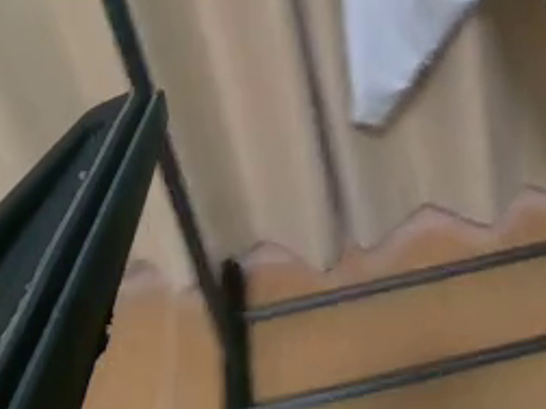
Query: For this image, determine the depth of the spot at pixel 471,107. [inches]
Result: about 37.6 in
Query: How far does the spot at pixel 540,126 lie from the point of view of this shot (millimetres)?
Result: about 1010 mm
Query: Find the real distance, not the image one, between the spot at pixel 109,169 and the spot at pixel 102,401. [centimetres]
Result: about 96.8 cm
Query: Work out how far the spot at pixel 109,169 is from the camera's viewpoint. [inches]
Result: about 5.8 in
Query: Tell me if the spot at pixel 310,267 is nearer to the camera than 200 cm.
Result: yes
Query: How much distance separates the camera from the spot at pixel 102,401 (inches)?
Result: about 41.5 in
